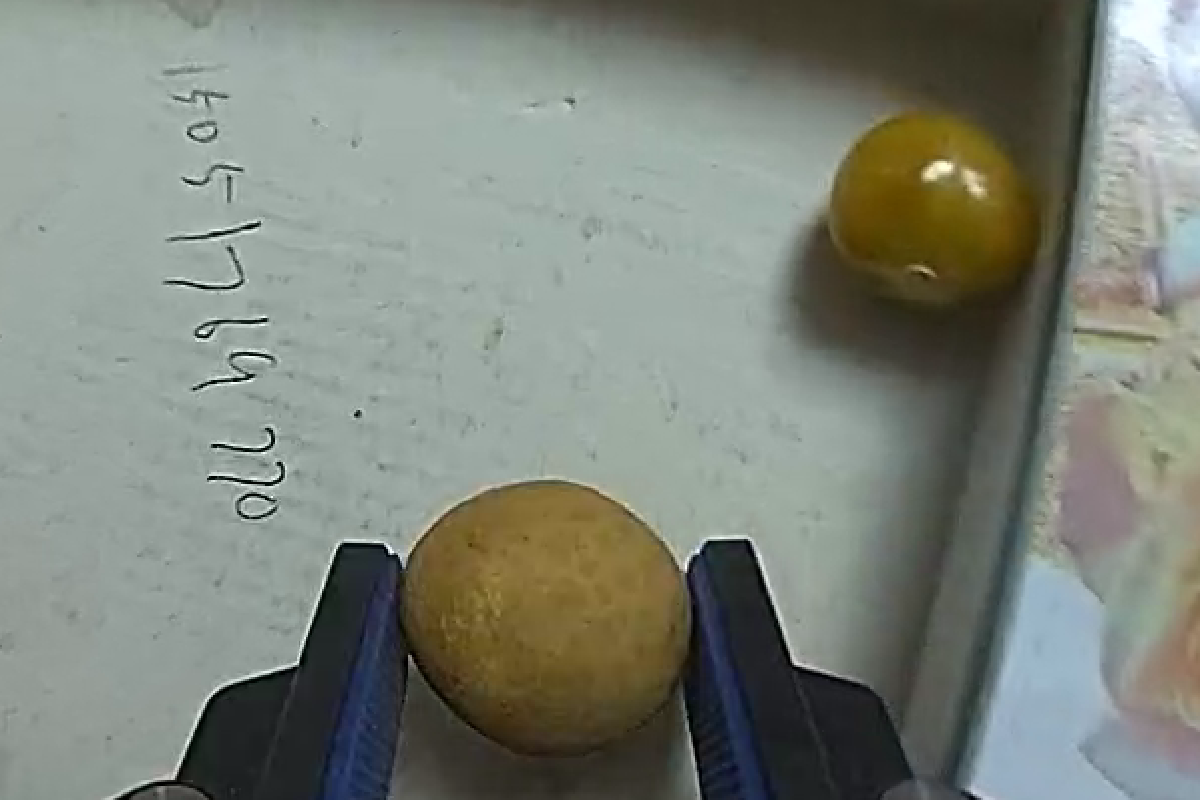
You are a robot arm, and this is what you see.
How wide is the small yellow tomato @ (938, 223) where the fingers would close on it?
0.9 in
I'm wondering whether the tan round fruit @ (540, 601) is less wide than 0.49 in. Yes or no?
No
distance from the small yellow tomato @ (938, 223) to the tan round fruit @ (540, 601)?
2.2 in
camera to the small yellow tomato @ (938, 223) distance pls
4.9 in
